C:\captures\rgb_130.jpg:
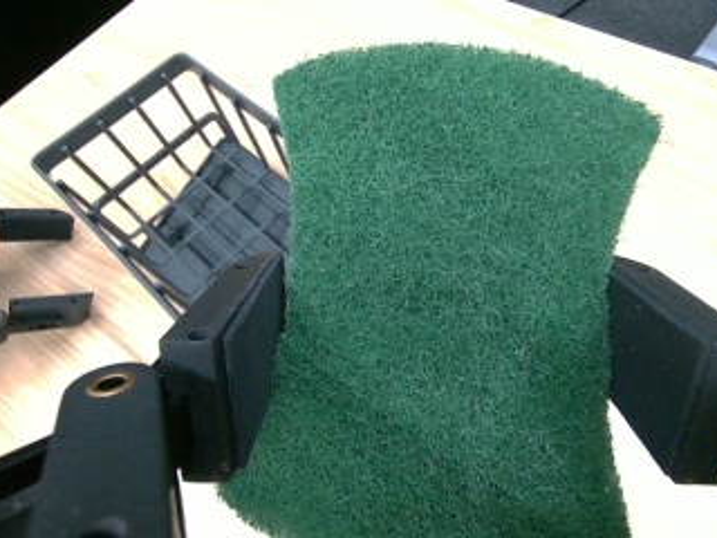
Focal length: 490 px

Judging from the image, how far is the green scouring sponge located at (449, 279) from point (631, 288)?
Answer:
1.2 inches
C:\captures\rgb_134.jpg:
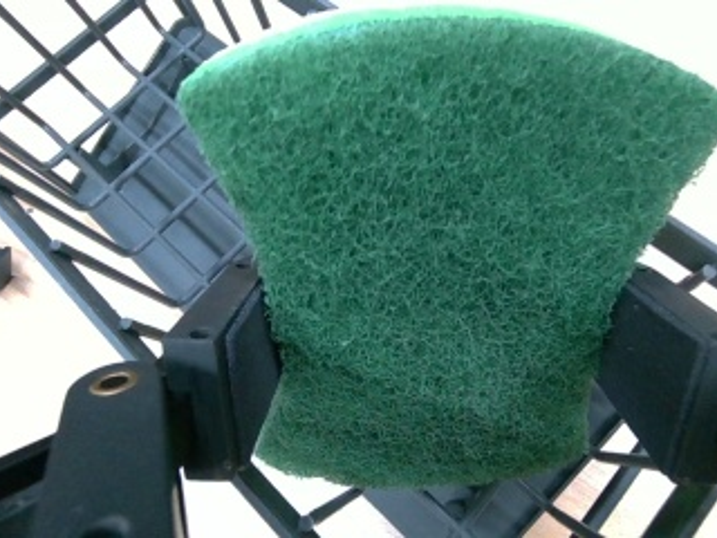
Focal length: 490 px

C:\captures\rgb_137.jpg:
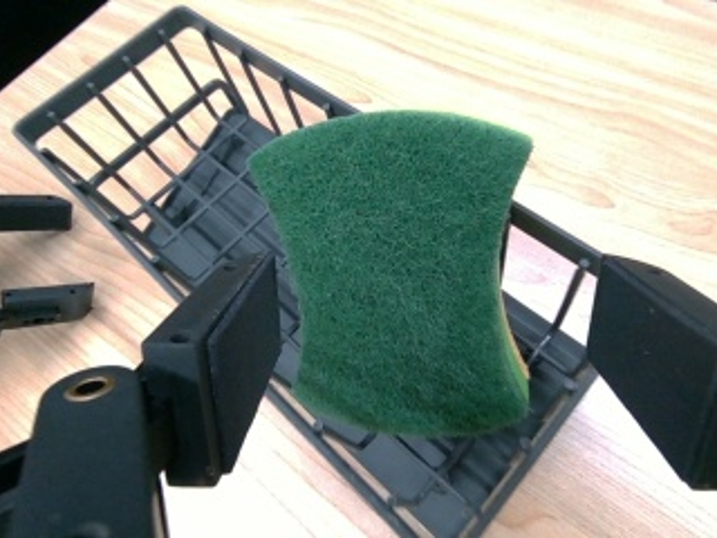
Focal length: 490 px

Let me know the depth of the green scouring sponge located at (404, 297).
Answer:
5.4 inches
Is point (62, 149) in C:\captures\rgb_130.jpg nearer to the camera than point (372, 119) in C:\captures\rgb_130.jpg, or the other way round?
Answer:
Point (372, 119) in C:\captures\rgb_130.jpg
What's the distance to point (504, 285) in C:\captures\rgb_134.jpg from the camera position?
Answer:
3.0 inches
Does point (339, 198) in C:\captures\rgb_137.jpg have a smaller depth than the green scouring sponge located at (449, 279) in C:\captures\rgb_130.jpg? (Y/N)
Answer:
N
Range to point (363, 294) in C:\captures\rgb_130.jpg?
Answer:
3.5 inches
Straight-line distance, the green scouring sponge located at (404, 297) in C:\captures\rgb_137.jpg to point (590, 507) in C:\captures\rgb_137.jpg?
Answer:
5.2 inches
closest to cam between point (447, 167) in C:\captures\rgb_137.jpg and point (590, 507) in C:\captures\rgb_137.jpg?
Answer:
Point (447, 167) in C:\captures\rgb_137.jpg
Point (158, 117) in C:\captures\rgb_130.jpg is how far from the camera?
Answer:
14.9 inches
